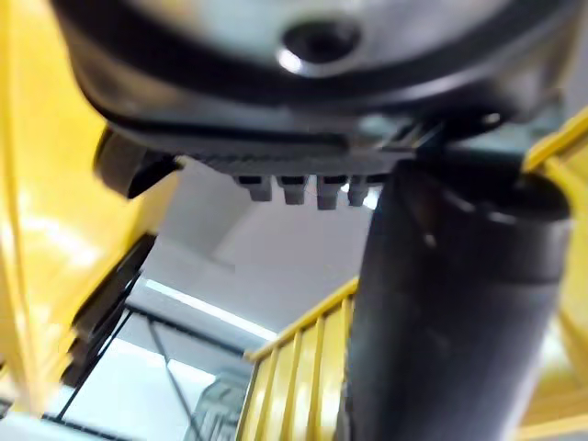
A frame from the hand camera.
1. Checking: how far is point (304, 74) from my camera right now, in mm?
Point (304, 74) sits about 44 mm away.
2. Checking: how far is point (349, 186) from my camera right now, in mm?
Point (349, 186) sits about 113 mm away.
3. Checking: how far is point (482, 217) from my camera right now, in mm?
Point (482, 217) sits about 43 mm away.
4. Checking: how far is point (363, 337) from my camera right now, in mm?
Point (363, 337) sits about 65 mm away.
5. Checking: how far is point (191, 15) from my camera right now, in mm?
Point (191, 15) sits about 39 mm away.
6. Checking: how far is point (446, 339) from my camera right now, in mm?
Point (446, 339) sits about 50 mm away.
